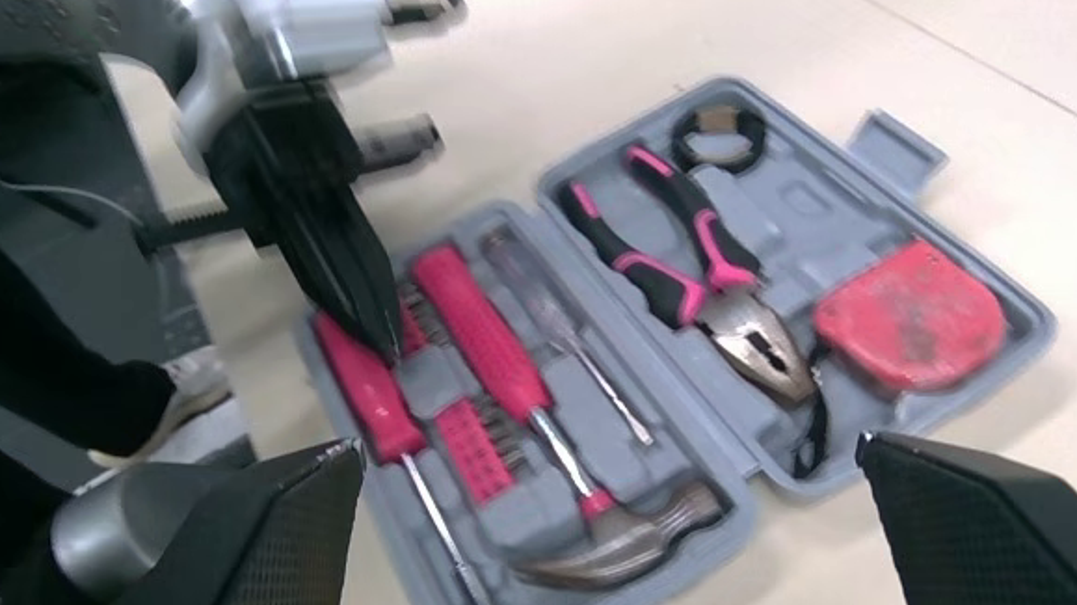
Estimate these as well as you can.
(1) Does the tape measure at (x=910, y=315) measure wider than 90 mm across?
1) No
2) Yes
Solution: 1
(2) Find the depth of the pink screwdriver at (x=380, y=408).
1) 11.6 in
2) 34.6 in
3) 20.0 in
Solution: 1
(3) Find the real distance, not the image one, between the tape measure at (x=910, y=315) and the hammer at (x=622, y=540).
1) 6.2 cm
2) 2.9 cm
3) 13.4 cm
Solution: 3
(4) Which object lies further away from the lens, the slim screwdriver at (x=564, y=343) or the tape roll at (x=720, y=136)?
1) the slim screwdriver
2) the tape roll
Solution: 2
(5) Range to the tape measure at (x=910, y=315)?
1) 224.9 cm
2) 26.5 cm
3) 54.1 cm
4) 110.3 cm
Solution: 2
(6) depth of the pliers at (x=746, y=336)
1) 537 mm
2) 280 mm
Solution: 2
